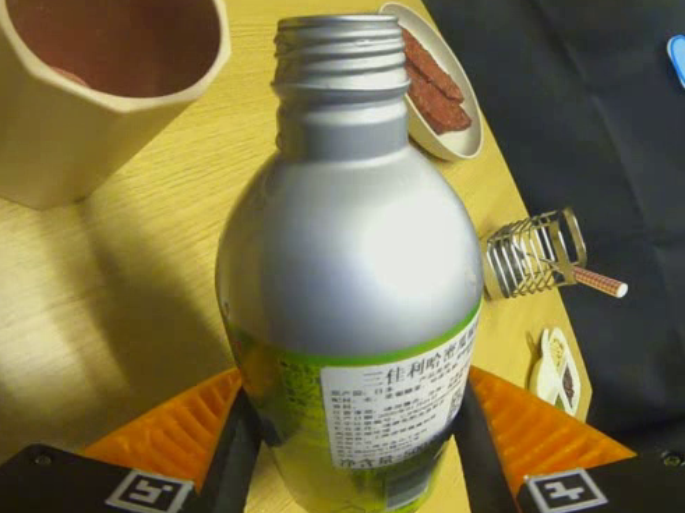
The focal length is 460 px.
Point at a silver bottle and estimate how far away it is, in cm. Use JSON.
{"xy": [349, 262], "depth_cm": 8.1}
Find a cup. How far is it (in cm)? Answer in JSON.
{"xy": [95, 50], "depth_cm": 17.8}
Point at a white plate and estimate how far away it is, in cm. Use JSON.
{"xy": [468, 141], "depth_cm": 49.9}
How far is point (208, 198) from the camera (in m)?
0.25
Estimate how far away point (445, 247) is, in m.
0.09
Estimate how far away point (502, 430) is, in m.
0.10
